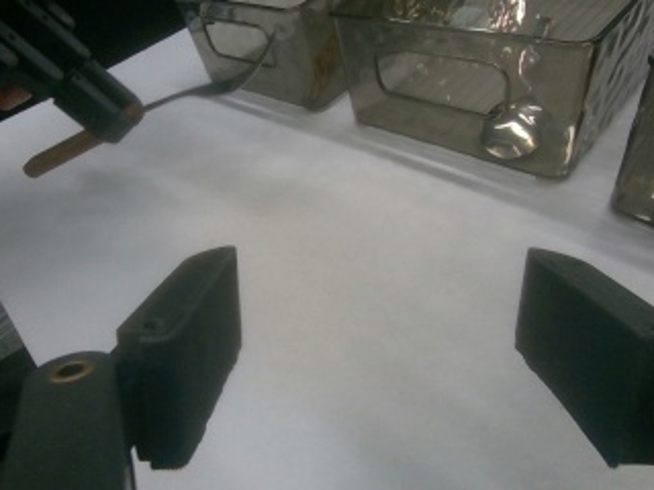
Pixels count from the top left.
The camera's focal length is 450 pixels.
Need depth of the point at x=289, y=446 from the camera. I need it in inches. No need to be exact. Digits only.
7
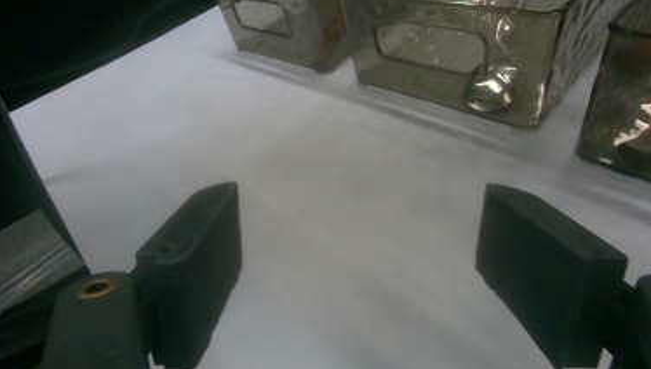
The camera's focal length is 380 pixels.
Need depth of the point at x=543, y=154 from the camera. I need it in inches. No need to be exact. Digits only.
9
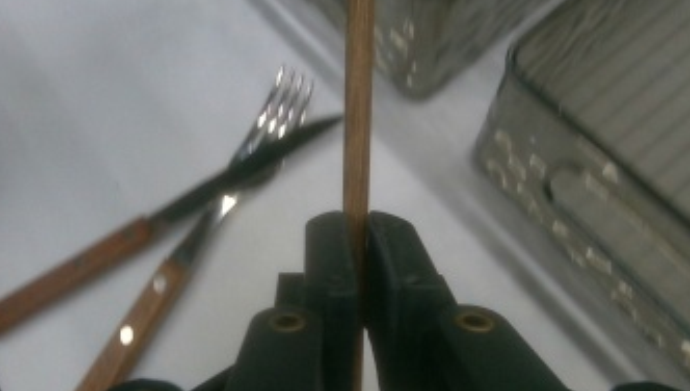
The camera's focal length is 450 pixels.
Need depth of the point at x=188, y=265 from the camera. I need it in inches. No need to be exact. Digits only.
8
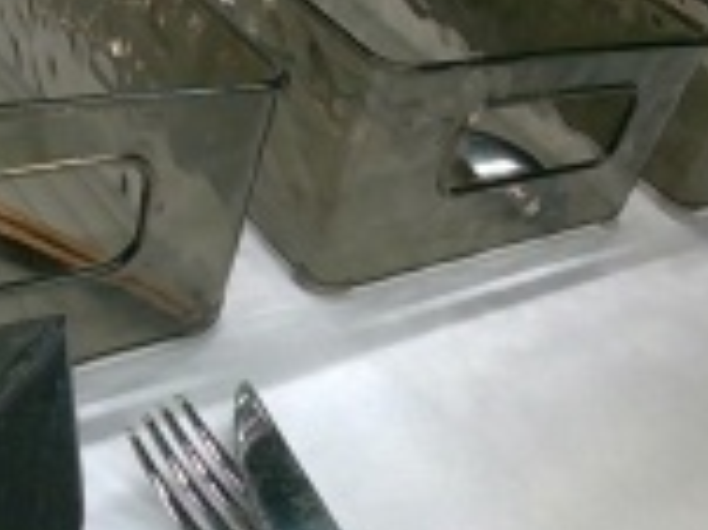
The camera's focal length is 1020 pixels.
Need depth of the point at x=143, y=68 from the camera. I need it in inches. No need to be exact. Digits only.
11
